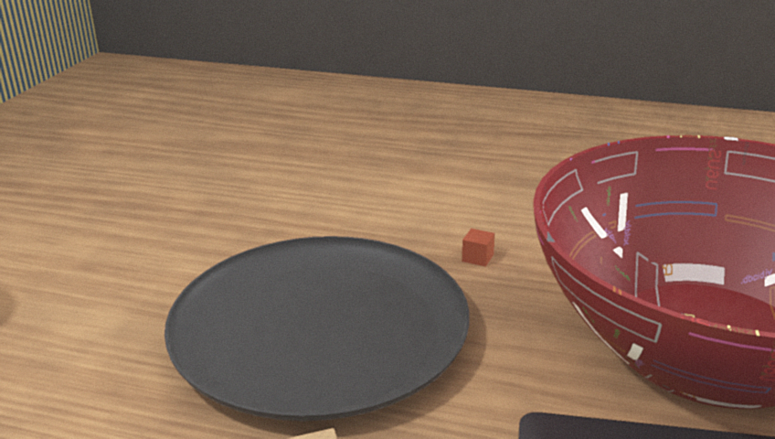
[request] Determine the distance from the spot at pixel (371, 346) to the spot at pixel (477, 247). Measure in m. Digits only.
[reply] 0.133
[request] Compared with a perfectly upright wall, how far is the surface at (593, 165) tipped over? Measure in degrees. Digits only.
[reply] 13
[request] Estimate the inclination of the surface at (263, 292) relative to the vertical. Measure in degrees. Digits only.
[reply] 90
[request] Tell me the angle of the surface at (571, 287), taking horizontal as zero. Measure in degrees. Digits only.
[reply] 70
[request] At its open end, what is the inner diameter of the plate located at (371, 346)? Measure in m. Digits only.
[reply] 0.199
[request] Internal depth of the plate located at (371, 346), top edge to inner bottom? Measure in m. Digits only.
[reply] 0.015
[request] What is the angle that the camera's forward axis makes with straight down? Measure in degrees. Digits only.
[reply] 61
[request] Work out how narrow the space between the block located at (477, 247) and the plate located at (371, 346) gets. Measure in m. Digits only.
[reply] 0.038
